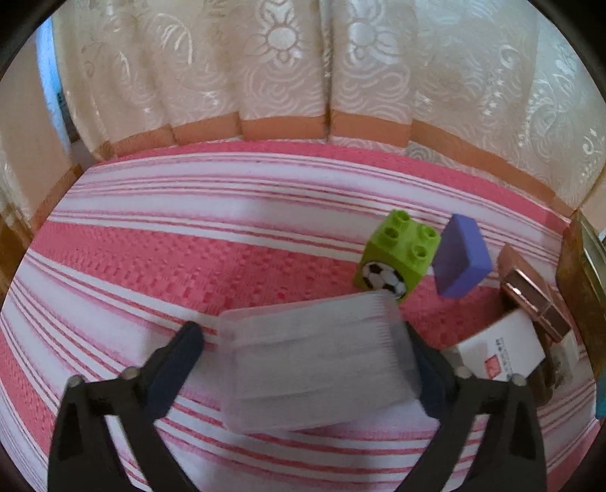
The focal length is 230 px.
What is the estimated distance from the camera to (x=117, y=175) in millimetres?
220

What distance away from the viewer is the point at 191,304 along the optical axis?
12.3 centimetres

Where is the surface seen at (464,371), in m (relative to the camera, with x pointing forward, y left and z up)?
(0.062, -0.063, -0.042)

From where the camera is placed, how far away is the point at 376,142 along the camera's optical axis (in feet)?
0.723

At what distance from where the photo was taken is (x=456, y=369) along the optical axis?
0.064m

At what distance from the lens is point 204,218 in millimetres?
165

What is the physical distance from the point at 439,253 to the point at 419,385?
8.8 cm

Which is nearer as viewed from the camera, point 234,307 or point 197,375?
point 197,375

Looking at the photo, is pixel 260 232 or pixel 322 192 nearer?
pixel 260 232

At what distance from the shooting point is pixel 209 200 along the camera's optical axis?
17.7 centimetres

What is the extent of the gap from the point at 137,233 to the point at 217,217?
7.3cm

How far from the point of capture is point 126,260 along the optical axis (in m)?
0.142

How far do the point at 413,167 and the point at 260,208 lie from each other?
0.557 ft

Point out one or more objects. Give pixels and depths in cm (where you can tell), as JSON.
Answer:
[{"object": "pink-striped cloth", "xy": [152, 265], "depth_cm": 13.9}, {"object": "clear plastic box", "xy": [318, 363]}, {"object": "white carton", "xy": [500, 348]}, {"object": "copper-brown flat box", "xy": [530, 295]}, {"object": "purple block", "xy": [462, 257], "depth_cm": 10.3}]

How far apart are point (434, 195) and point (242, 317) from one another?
0.199 metres

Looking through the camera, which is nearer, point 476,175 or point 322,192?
point 322,192

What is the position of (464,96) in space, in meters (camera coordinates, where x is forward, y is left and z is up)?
(0.153, -0.182, 0.176)

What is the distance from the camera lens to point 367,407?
0.074m
